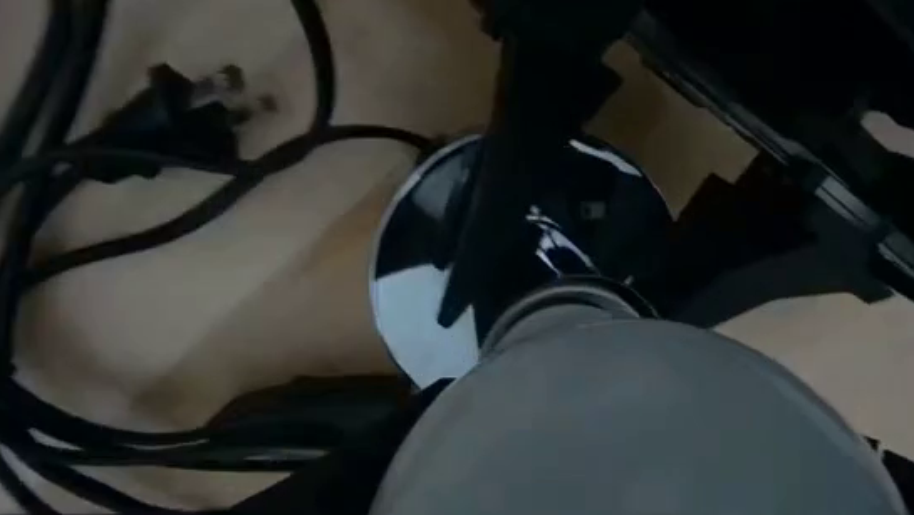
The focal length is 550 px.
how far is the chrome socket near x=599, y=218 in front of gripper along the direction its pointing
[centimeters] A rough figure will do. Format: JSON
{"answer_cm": 5}
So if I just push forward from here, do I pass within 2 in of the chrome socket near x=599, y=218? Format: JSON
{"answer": true}
